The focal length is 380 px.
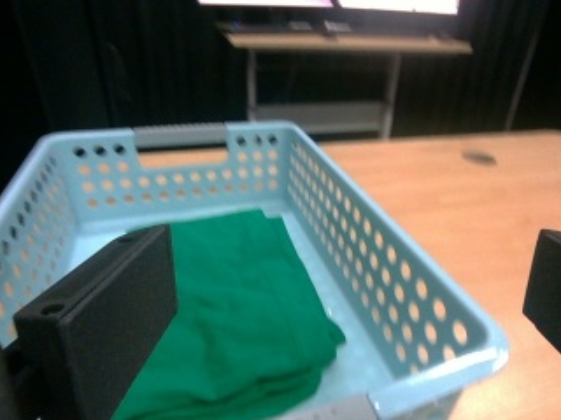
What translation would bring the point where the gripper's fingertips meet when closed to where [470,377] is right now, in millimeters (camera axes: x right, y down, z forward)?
(48, 53, 18)

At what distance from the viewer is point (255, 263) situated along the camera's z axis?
0.27m

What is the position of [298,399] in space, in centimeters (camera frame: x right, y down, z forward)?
(1.0, 10.1, 20.1)

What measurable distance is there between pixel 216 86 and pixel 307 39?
56.1cm

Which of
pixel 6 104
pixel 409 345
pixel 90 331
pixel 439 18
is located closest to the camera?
pixel 90 331

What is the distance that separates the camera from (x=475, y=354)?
0.447 feet

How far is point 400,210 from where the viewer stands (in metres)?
0.40

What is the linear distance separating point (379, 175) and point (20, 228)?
1.221 ft

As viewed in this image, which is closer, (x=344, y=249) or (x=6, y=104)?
(x=344, y=249)

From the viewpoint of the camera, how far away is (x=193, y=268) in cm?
26.8

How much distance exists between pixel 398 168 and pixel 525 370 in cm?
31.2

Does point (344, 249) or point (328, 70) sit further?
point (328, 70)

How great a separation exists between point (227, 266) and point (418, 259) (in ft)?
0.45

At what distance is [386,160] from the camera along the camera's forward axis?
1.699 feet

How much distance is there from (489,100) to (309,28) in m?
1.18

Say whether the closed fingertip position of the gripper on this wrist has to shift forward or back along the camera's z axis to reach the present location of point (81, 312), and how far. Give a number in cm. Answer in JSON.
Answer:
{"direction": "back", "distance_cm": 5.1}

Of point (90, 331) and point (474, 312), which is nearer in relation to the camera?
point (90, 331)

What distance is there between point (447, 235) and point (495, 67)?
2102 millimetres

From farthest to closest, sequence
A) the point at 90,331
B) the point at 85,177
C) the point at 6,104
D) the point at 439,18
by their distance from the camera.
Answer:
1. the point at 439,18
2. the point at 6,104
3. the point at 85,177
4. the point at 90,331

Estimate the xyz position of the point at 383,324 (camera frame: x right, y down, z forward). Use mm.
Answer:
(62, 70, 226)

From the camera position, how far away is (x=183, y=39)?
1.68 metres

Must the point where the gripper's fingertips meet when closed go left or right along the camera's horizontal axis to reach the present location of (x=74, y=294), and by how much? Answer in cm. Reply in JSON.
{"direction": "left", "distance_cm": 5.3}

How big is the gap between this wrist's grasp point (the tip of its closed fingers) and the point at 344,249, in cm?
16.4

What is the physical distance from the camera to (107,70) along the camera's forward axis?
1376mm

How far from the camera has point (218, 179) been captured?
1.225 ft

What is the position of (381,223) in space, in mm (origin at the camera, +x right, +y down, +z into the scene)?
(60, 8, 222)

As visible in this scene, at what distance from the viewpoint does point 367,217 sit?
237 millimetres
